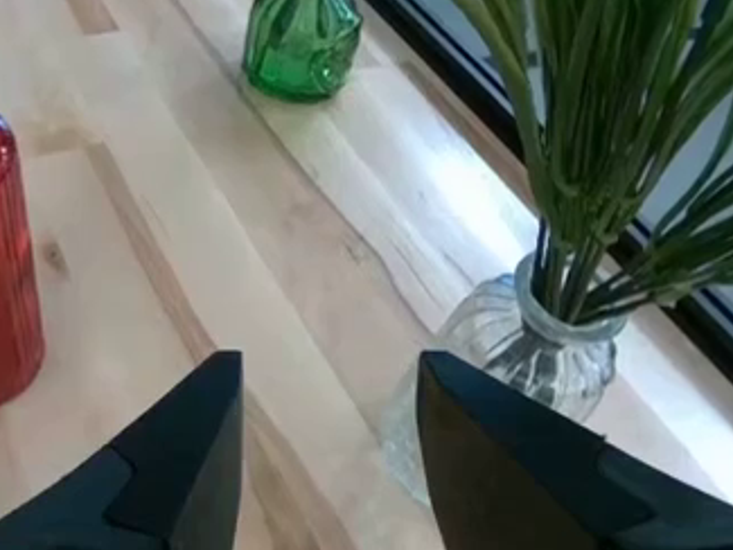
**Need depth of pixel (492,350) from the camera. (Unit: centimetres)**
~24.1 centimetres

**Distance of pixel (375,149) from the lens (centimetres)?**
~43.1 centimetres

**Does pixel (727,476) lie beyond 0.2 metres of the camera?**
yes

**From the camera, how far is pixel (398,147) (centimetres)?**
~43.8 centimetres

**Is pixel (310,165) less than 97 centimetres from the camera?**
yes

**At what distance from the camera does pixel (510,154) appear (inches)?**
~18.2 inches

